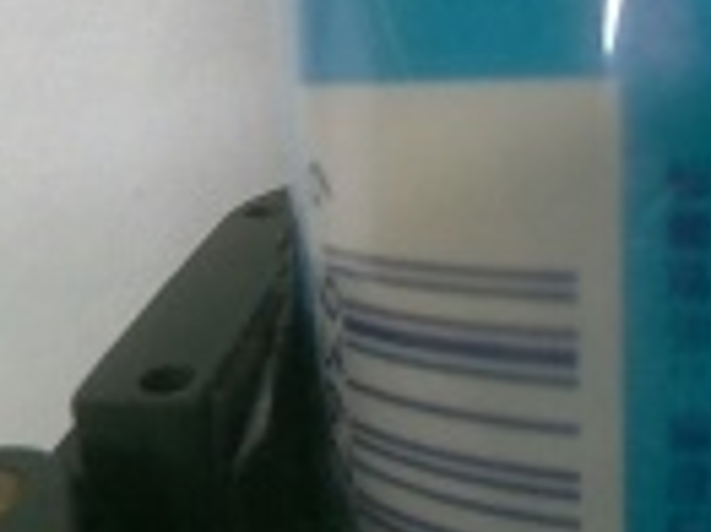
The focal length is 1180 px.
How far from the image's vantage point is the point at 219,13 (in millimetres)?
118

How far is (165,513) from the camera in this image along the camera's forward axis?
2.95 inches

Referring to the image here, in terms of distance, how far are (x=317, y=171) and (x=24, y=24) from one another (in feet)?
0.19

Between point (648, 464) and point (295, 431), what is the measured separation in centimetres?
3.1

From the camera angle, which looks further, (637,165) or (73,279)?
(73,279)

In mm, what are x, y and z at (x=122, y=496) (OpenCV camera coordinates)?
(-13, 14, 75)

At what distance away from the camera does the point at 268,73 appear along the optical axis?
11.8 cm

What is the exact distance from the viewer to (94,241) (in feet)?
0.40

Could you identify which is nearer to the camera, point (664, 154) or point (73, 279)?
point (664, 154)

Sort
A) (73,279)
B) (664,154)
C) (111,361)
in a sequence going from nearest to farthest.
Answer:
(664,154) < (111,361) < (73,279)

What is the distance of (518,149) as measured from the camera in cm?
6.1

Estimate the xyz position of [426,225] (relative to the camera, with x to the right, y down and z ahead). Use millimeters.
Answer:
(4, -2, 65)

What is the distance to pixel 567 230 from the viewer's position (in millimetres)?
60

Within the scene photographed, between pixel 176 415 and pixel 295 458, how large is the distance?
14mm

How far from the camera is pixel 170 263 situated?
0.12 meters

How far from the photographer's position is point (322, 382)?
0.08m

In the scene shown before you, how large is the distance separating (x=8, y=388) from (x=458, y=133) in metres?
0.07

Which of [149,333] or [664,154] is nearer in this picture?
[664,154]

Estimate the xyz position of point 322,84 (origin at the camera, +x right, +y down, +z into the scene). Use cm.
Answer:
(-0.2, -1.1, 7.0)

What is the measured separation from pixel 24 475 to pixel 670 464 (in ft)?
0.12

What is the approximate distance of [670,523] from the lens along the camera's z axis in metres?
0.06

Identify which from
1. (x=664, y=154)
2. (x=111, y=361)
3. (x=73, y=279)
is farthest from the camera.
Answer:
(x=73, y=279)
